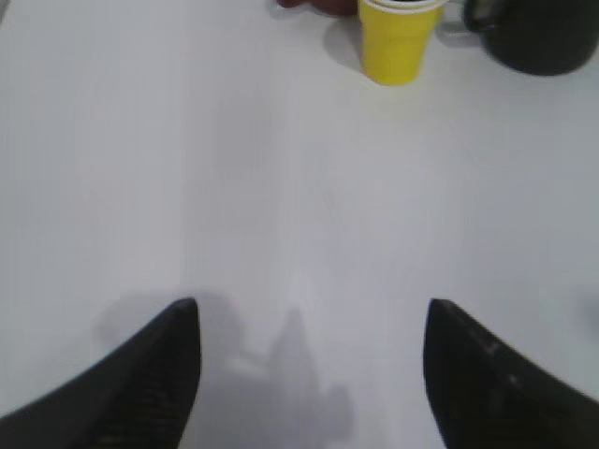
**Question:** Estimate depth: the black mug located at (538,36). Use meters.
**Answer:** 0.359

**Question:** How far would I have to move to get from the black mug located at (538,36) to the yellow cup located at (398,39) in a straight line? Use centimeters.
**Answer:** 11.5

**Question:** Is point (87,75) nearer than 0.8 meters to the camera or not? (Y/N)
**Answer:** Y.

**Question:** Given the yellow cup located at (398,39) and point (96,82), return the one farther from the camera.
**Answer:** point (96,82)

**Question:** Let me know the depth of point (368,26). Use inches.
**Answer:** 13.6

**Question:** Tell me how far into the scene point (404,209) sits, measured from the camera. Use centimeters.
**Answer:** 32.0

